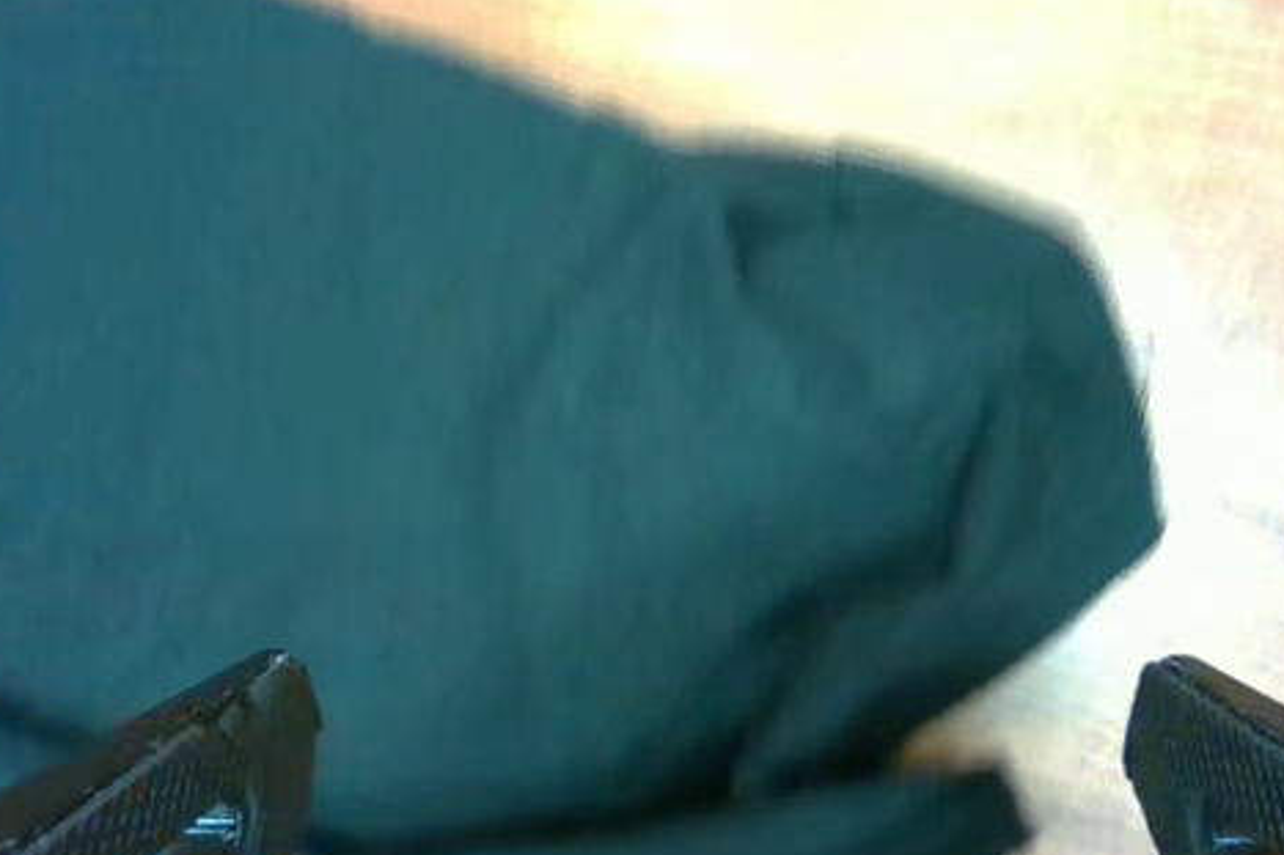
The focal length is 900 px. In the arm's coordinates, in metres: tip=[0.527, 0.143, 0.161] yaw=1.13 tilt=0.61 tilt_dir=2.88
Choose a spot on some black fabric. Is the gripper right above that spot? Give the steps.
Black fabric: pixel (474, 397)
Where the gripper would land: (791, 596)
Offset right in the image ≈ -0.097 m
Offset up in the image ≈ 0.058 m
Image right, in the arm's axes = (cos(yaw), sin(yaw)) = (cos(1.13), sin(1.13)) = (0.427, 0.904)
Image up, in the arm's axes = (-sin(yaw), cos(yaw)) = (-0.904, 0.427)
Move = offset right × image right + offset up × image up = -0.097 × (0.427, 0.904) + 0.058 × (-0.904, 0.427) = (-0.094, -0.063) m
Goal = tip + move = (0.527, 0.143) + (-0.094, -0.063) = (0.433, 0.080) m
Distance to move = √((-0.094)² + (-0.063)²) = 0.113 m
Lined up (within 0.02 m)? 0.113 ≥ 0.02, so no
